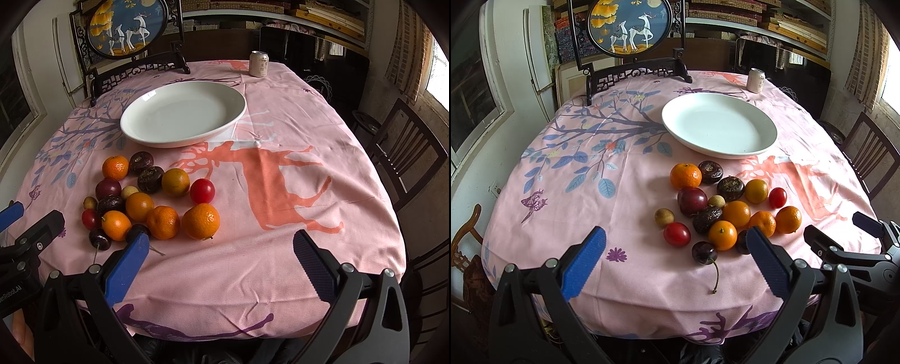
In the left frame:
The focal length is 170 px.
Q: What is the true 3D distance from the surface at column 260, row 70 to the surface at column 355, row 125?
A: 101.1 cm
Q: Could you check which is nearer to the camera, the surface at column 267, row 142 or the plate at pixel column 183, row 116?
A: The surface at column 267, row 142
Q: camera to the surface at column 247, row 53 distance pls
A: 97.9 cm
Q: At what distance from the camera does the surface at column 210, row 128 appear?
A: 29.9 cm
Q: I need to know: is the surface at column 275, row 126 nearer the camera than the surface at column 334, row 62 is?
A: Yes
